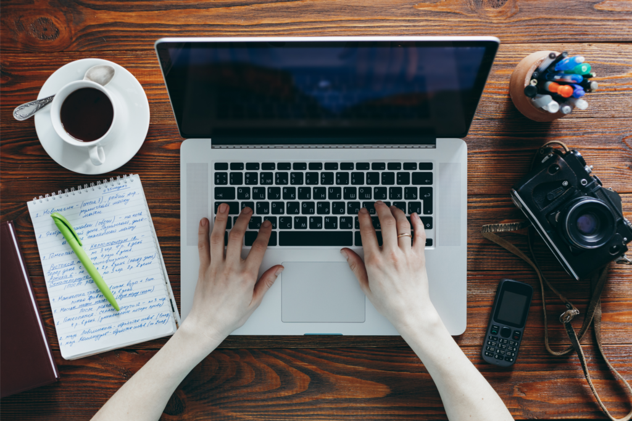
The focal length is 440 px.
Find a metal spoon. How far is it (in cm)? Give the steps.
Pixel: (38, 105)
Edge pixels: (13, 116), (113, 68)
Apparent span = √((113 − 13)² + (116 − 68)²) = 111 px
Real span ≈ 13.6 cm
Distance from the camera = focal length × real span ÷ apparent span = 440 × 13.6 ÷ 111 = 53.9 cm
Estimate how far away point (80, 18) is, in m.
0.574
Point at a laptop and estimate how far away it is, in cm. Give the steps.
Pixel: (327, 160)
Edge pixels: (176, 117), (466, 201)
Apparent span = √((466 − 176)² + (201 − 117)²) = 302 px
Real span ≈ 36.7 cm
Distance from the camera = focal length × real span ÷ apparent span = 440 × 36.7 ÷ 302 = 53.5 cm
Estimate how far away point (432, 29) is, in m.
0.568
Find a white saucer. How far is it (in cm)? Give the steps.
Pixel: (124, 122)
Edge pixels: (44, 148), (144, 94)
Apparent span = √((144 − 44)² + (148 − 94)²) = 114 px
Real span ≈ 14.2 cm
Distance from the camera = focal length × real span ÷ apparent span = 440 × 14.2 ÷ 114 = 54.8 cm
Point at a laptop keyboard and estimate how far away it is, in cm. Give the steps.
Pixel: (320, 196)
Edge pixels: (214, 201), (432, 195)
Apparent span = √((432 − 214)² + (201 − 195)²) = 218 px
Real span ≈ 26.6 cm
Distance from the camera = focal length × real span ÷ apparent span = 440 × 26.6 ÷ 218 = 53.7 cm
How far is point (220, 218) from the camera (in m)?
0.527
